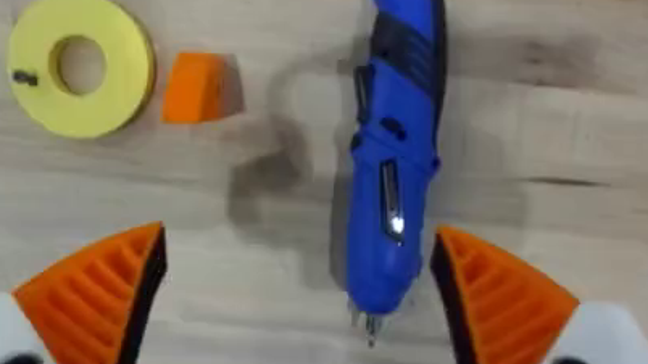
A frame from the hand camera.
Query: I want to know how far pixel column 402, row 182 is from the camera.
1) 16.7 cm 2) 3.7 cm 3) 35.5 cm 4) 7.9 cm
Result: 3
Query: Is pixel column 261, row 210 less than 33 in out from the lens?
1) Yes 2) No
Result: 1
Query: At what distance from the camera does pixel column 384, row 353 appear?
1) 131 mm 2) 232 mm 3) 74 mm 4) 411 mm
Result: 4
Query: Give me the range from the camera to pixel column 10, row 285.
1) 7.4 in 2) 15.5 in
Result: 2
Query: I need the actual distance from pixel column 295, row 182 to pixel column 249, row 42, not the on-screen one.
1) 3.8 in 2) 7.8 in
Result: 1
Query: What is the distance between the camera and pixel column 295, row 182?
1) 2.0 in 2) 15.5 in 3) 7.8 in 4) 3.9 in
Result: 2
